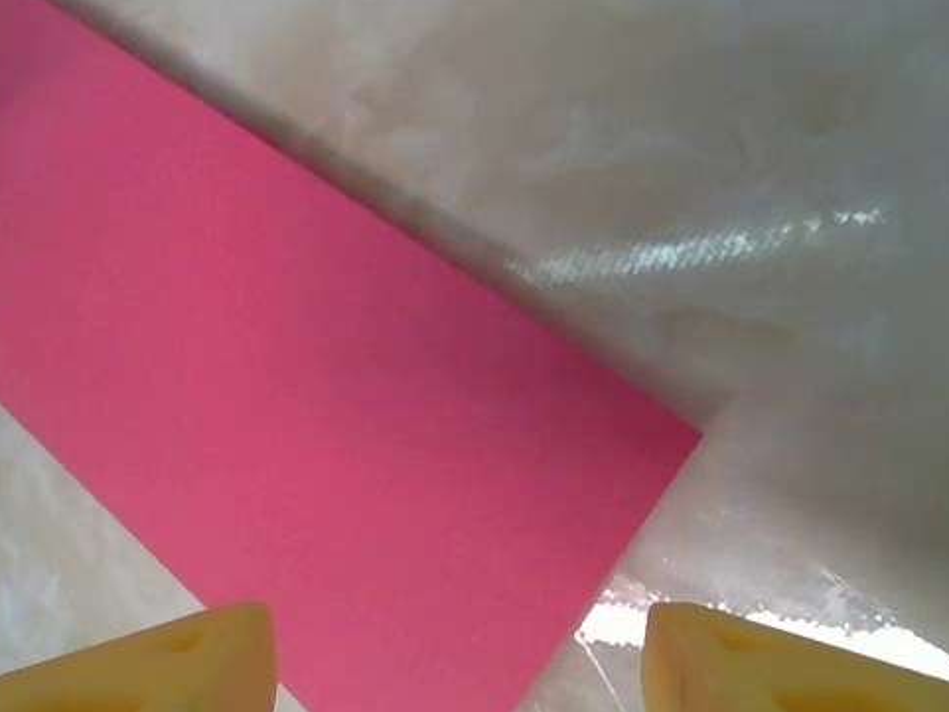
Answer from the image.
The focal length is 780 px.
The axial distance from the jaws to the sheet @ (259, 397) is 6.8 cm.
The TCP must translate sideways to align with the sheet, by 4.0 cm to the left.
